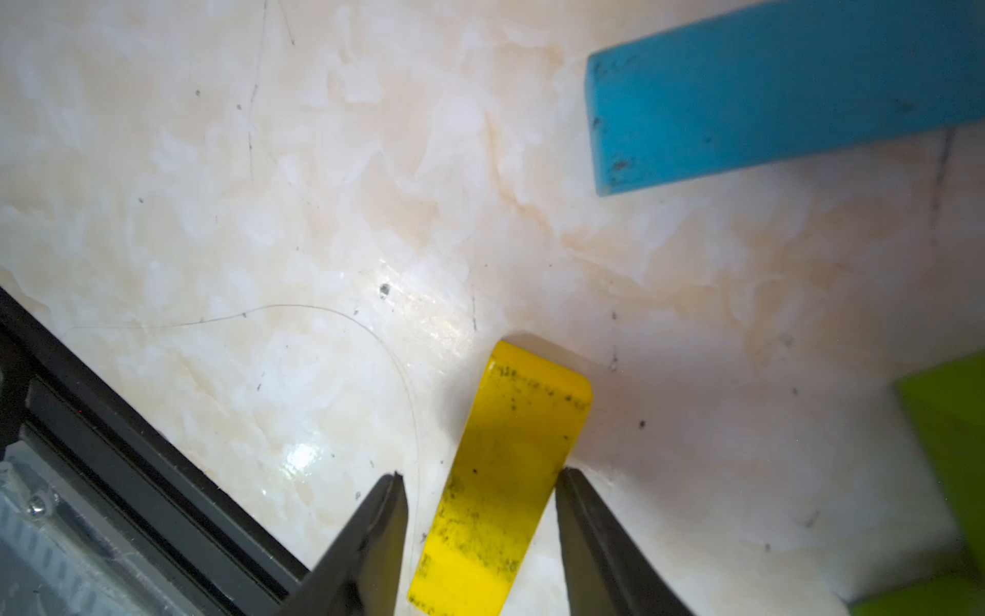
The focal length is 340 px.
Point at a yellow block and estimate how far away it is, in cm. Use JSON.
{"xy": [531, 405], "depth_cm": 9.6}
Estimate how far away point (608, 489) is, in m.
0.110
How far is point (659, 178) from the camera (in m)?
0.079
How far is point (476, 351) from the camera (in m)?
0.112
